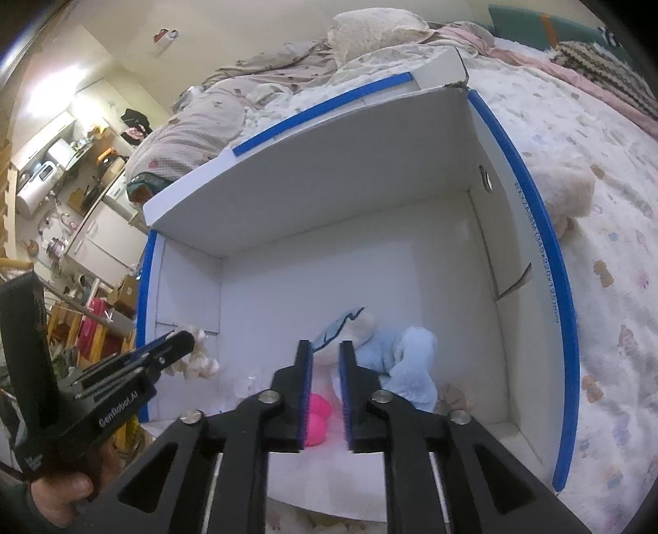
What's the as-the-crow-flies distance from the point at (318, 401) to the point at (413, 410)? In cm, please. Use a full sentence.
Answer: Measured in 3D, the distance from the point at (318, 401) to the point at (413, 410) is 15.0 cm.
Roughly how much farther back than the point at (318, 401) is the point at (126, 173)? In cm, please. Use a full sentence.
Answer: The camera's distance to the point at (126, 173) is greater than its distance to the point at (318, 401) by 44.5 cm.
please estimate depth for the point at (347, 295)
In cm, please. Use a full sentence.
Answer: The distance from the camera to the point at (347, 295) comes out to 23.8 cm.
